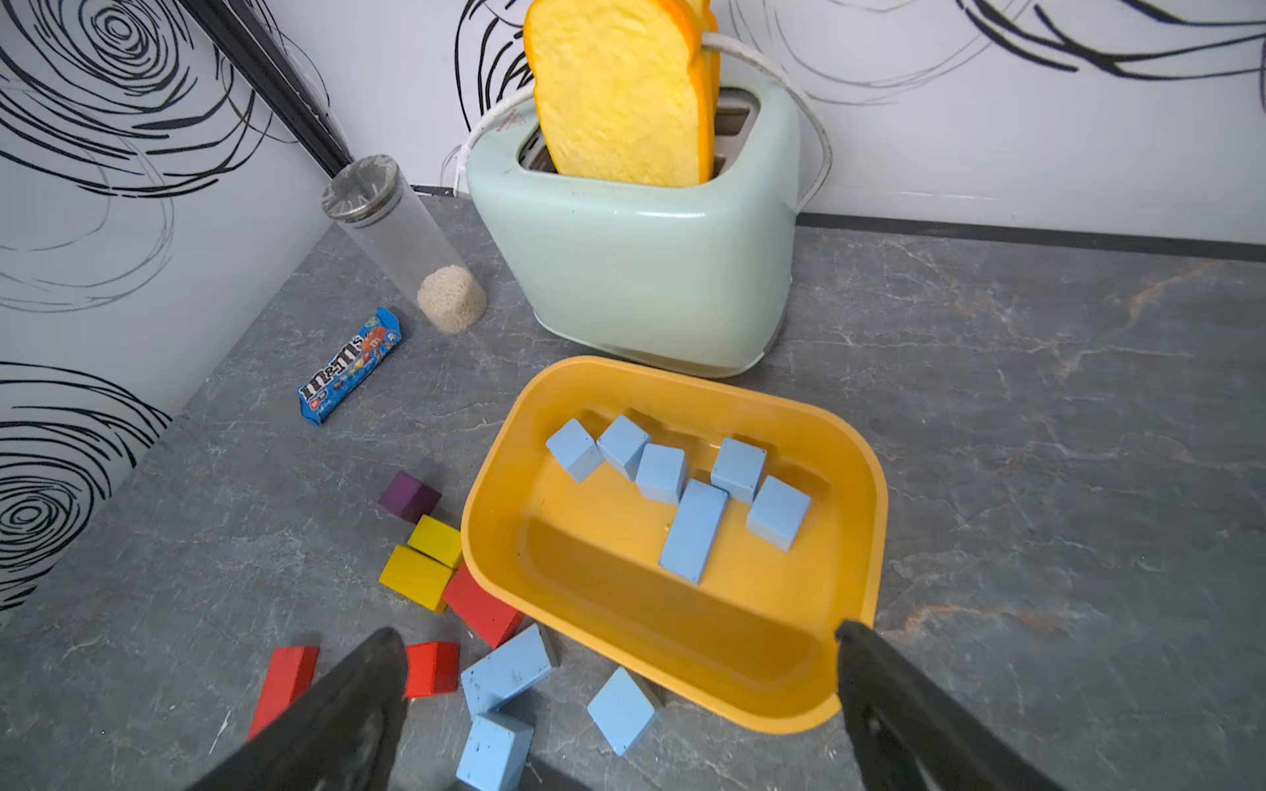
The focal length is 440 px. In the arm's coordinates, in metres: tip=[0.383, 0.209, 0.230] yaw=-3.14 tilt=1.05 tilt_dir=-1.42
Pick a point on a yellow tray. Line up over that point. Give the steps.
Yellow tray: at (732, 638)
Going straight down, the gripper lands at: (699, 676)
Offset right in the image ≈ 0.017 m
Offset up in the image ≈ 0.021 m
Image right, in the arm's axes = (cos(yaw), sin(yaw)) = (cos(-3.14), sin(-3.14)) = (-1.000, -0.002)
Image up, in the arm's axes = (-sin(yaw), cos(yaw)) = (0.002, -1.000)
Move = offset right · image right + offset up · image up = 0.017 · (-1.000, -0.002) + 0.021 · (0.002, -1.000) = (-0.017, -0.021) m
New position = tip + move = (0.383, 0.209) + (-0.017, -0.021) = (0.366, 0.188) m
Distance to move = √((-0.017)² + (-0.021)²) = 0.027 m
Lined up to begin with (within 0.02 m)? 0.027 ≥ 0.02, so no
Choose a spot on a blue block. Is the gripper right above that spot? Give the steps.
Blue block: at (622, 706)
Going straight down, the gripper lands at: (699, 676)
Offset right in the image ≈ -0.048 m
Offset up in the image ≈ -0.013 m
Image right, in the arm's axes = (cos(yaw), sin(yaw)) = (cos(-3.14), sin(-3.14)) = (-1.000, -0.002)
Image up, in the arm's axes = (-sin(yaw), cos(yaw)) = (0.002, -1.000)
Move = offset right · image right + offset up · image up = -0.048 · (-1.000, -0.002) + (-0.013) · (0.002, -1.000) = (0.048, 0.013) m
New position = tip + move = (0.383, 0.209) + (0.048, 0.013) = (0.431, 0.222) m
Distance to move = √(0.048² + 0.013²) = 0.050 m
Lined up (within 0.02 m)? 0.050 ≥ 0.02, so no
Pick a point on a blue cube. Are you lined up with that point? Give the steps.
Blue cube: at (740, 459)
Going straight down, the gripper lands at: (699, 676)
Offset right in the image ≈ 0.036 m
Offset up in the image ≈ 0.118 m
Image right, in the arm's axes = (cos(yaw), sin(yaw)) = (cos(-3.14), sin(-3.14)) = (-1.000, -0.002)
Image up, in the arm's axes = (-sin(yaw), cos(yaw)) = (0.002, -1.000)
Move = offset right · image right + offset up · image up = 0.036 · (-1.000, -0.002) + 0.118 · (0.002, -1.000) = (-0.036, -0.118) m
New position = tip + move = (0.383, 0.209) + (-0.036, -0.118) = (0.347, 0.091) m
Distance to move = √((-0.036)² + (-0.118)²) = 0.123 m
Lined up (within 0.02 m)? 0.123 ≥ 0.02, so no
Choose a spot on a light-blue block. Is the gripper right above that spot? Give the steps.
Light-blue block: at (696, 523)
Going straight down, the gripper lands at: (699, 676)
Offset right in the image ≈ 0.002 m
Offset up in the image ≈ 0.084 m
Image right, in the arm's axes = (cos(yaw), sin(yaw)) = (cos(-3.14), sin(-3.14)) = (-1.000, -0.002)
Image up, in the arm's axes = (-sin(yaw), cos(yaw)) = (0.002, -1.000)
Move = offset right · image right + offset up · image up = 0.002 · (-1.000, -0.002) + 0.084 · (0.002, -1.000) = (-0.002, -0.084) m
New position = tip + move = (0.383, 0.209) + (-0.002, -0.084) = (0.381, 0.125) m
Distance to move = √((-0.002)² + (-0.084)²) = 0.084 m
Lined up (within 0.02 m)? 0.084 ≥ 0.02, so no
